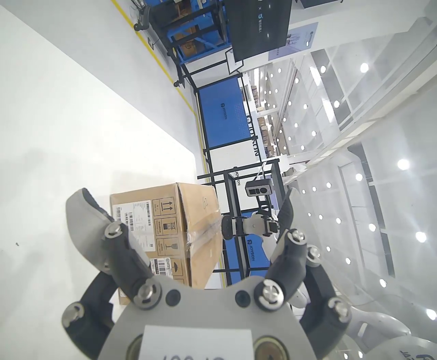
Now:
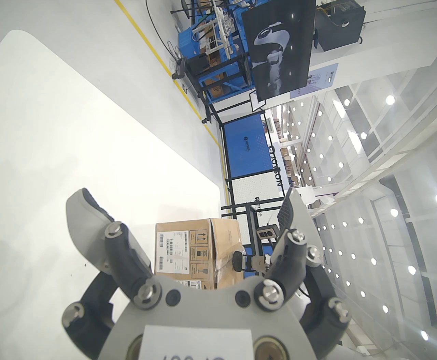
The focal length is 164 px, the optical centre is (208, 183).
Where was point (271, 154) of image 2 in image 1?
[249, 123]
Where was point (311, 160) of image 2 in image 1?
[286, 129]
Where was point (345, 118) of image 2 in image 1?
[320, 85]
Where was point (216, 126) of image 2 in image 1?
[191, 91]
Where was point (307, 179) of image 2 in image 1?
[282, 148]
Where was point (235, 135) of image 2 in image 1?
[212, 102]
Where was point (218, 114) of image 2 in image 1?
[192, 76]
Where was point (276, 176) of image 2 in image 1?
[254, 146]
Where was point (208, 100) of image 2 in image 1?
[180, 60]
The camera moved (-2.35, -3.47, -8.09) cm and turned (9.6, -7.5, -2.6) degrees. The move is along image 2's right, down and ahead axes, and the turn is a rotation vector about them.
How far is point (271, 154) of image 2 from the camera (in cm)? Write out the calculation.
Same point in image 1: (249, 123)
Lens distortion: small
With the camera's turn undone = (249, 123) rotated by (-9.6, 7.5, 2.6) degrees = (272, 153)
Disparity in x = 272 - 271 = 1 px, too small to triangulate
Depth by eye ≈ 349.3 cm
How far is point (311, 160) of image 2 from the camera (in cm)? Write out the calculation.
Same point in image 1: (286, 129)
Lens distortion: small
With the camera's turn undone = (286, 129) rotated by (-9.6, 7.5, 2.6) degrees = (312, 159)
Disparity in x = 312 - 311 = 1 px, too small to triangulate
Depth by eye ≈ 570.2 cm
